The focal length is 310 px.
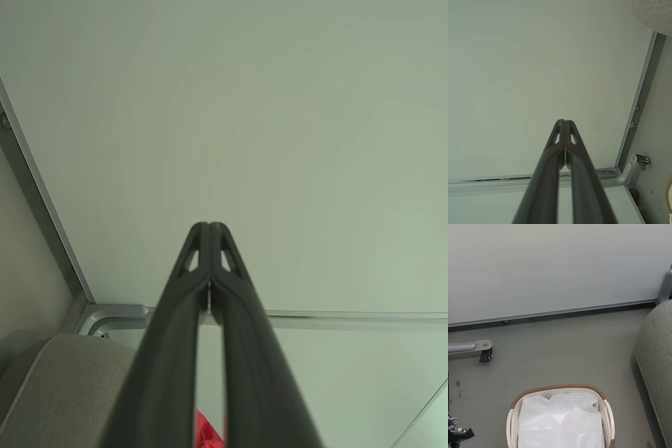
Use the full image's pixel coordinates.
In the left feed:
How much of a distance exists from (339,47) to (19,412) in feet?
2.647

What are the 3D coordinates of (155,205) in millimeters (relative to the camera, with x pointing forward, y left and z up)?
(683, 153, 42)

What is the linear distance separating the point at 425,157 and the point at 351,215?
0.563 ft

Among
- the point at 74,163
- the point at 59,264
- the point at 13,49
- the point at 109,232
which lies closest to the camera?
the point at 13,49

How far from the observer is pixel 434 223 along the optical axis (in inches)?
26.64

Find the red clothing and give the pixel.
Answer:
[207, 437]

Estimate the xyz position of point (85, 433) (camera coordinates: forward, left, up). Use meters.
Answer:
(0.486, 0.227, -0.345)

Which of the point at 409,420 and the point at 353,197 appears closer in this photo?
the point at 353,197

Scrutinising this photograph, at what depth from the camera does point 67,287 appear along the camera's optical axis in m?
0.893

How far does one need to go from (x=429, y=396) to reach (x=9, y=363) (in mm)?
1336

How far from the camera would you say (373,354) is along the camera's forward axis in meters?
0.987

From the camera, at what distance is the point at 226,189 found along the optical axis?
652 mm

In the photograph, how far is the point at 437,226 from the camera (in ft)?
2.239

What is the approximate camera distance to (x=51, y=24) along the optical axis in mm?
462

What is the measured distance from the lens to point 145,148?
0.596 m

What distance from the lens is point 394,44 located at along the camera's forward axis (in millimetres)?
470

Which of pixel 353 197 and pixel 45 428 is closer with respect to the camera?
pixel 45 428

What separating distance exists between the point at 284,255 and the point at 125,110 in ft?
1.585
